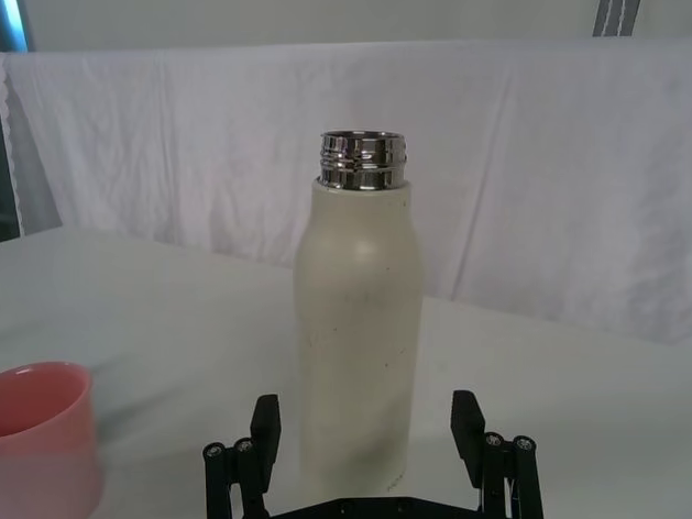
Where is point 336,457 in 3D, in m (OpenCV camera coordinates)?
(-0.005, 0.105, 0.226)

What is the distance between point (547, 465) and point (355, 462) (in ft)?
0.55

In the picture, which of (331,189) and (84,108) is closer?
(331,189)

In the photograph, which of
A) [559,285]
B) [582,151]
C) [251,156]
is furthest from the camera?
[251,156]

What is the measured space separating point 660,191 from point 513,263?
17.1cm

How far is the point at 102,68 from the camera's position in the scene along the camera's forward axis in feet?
2.40

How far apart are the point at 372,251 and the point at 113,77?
28.86 inches

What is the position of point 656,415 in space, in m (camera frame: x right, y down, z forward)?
(0.261, 0.131, 0.357)

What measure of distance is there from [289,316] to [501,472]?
1.289 feet

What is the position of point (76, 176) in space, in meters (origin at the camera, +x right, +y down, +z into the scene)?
(-0.523, -0.161, 0.841)

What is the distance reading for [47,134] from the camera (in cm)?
83.4

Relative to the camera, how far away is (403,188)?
7.66 inches

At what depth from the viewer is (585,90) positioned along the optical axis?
0.46 meters

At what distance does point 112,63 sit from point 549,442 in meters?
0.81

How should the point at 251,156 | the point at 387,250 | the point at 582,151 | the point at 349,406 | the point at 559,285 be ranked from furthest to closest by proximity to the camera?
the point at 251,156 > the point at 559,285 > the point at 582,151 > the point at 349,406 > the point at 387,250

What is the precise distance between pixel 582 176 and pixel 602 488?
0.33 metres

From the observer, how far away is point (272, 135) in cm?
63.6

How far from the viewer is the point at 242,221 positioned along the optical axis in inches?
28.01

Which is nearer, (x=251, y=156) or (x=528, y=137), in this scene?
(x=528, y=137)

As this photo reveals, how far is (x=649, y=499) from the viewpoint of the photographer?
0.28 meters

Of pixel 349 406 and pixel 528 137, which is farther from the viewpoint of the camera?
pixel 528 137

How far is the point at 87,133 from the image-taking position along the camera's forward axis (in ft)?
2.60

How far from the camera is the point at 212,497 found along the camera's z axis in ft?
0.43
